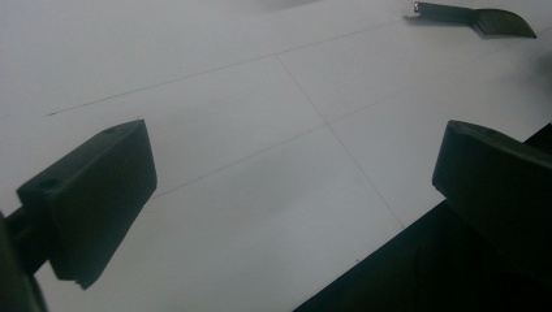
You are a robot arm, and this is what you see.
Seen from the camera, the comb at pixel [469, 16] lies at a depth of 38.4cm.
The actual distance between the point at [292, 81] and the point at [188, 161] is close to 12.8cm.
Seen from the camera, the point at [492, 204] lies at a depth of 7.2cm.
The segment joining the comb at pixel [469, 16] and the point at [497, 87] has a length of 11.9cm.
